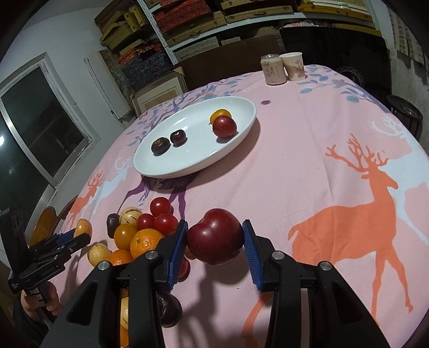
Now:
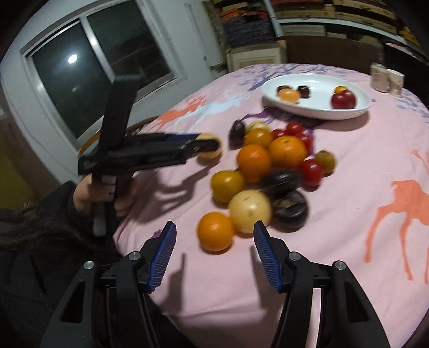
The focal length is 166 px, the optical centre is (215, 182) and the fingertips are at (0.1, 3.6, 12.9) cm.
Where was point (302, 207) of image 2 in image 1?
[164, 311]
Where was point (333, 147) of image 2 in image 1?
[206, 207]
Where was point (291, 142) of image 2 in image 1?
[143, 241]
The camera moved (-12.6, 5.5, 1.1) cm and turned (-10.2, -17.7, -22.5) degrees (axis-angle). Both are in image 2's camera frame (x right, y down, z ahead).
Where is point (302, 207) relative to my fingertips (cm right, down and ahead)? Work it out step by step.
Same point in image 1: (164, 311)
Lens distortion: too large to triangulate
Estimated depth ≈ 13.5 cm
Right of the camera ≈ 7.9 cm
Down from the camera ≈ 2.3 cm
Offset = (right, down, depth) - fingertips = (7.9, 2.3, 13.5) - (0.1, 3.6, 12.9) = (7.8, -1.3, 0.6) cm
Would closing now pinch that exact spot? no
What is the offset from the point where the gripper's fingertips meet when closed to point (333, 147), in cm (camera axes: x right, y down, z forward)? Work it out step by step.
Same point in image 1: (206, 207)
Lens distortion: too large to triangulate
Estimated depth ≈ 19.2 cm
Right of the camera ≈ 17.1 cm
Down from the camera ≈ -5.1 cm
Offset = (right, down, depth) - fingertips = (17.1, -5.1, 19.2) - (0.1, 3.6, 12.9) = (17.0, -8.7, 6.3) cm
Would closing now pinch that exact spot? no
